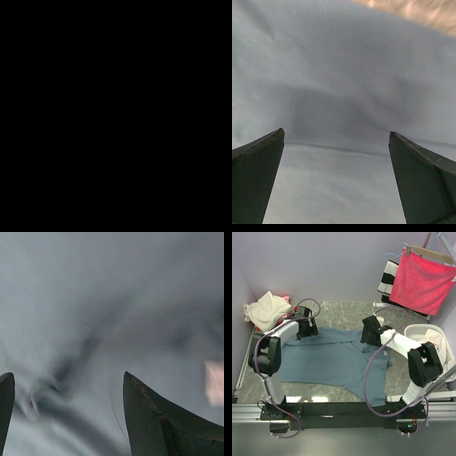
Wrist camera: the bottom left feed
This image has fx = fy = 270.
What side-to-side motion aligns the claw with the cloth at (x=78, y=286)?
Answer:
0.6 cm to the right
Project the fingertip-to-cloth at (x=78, y=286) vector onto the approach axis: how long is it?
a: 3.6 cm b: 0.9 cm c: 1.8 cm d: 7.2 cm
Answer:
d
